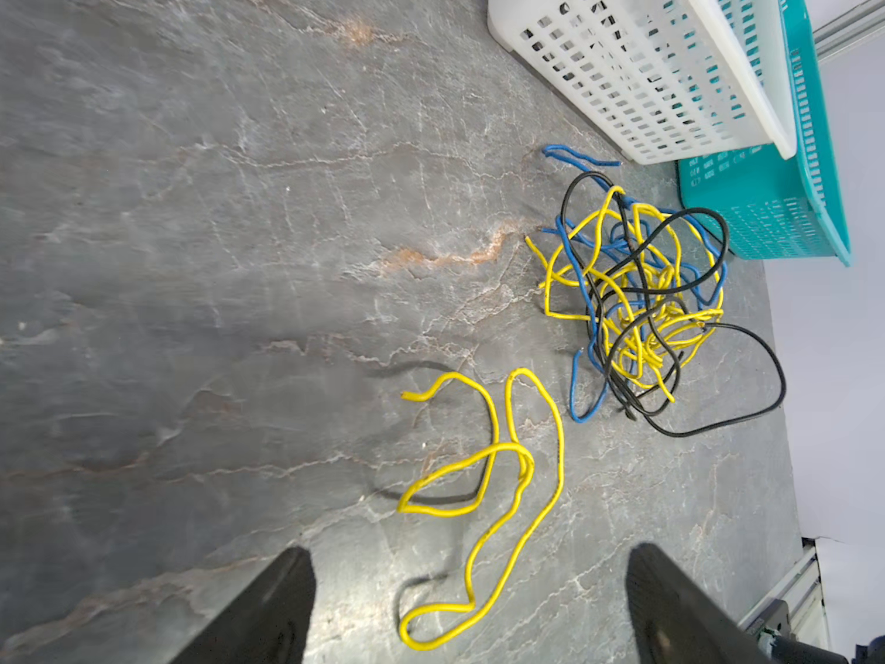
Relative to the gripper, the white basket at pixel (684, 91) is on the right.
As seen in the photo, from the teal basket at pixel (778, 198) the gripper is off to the left.
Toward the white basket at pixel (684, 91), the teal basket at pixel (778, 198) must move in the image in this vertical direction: up.
